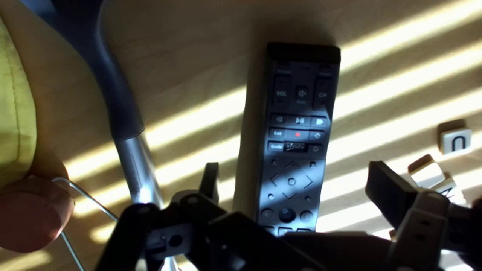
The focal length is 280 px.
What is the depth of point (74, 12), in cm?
13.3
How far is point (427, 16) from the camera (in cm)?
16.6
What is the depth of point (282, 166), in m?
0.184
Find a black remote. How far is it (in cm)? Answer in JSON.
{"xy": [303, 65], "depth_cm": 16.1}
